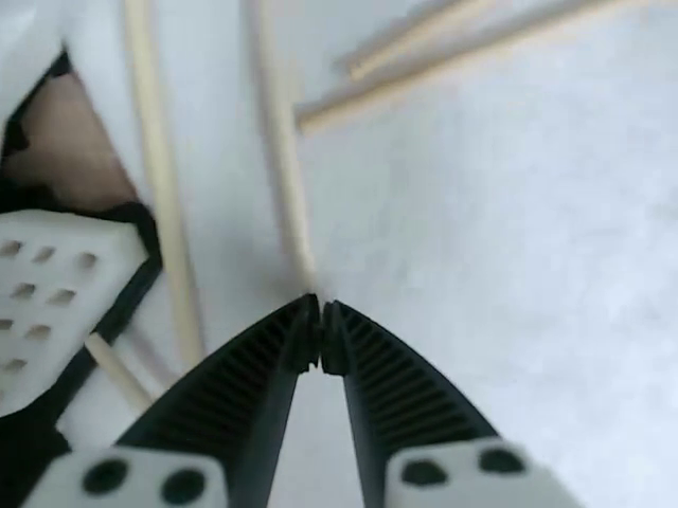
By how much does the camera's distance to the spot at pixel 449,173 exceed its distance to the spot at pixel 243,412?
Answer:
around 26 mm
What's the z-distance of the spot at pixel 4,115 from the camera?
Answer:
around 109 mm
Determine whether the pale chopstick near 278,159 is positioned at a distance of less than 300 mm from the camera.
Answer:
yes
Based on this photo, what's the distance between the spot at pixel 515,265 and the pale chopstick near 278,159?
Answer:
around 65 mm
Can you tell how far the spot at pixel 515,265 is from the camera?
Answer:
around 120 mm
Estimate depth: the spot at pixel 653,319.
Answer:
around 122 mm
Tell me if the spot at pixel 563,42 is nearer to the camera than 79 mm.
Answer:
no
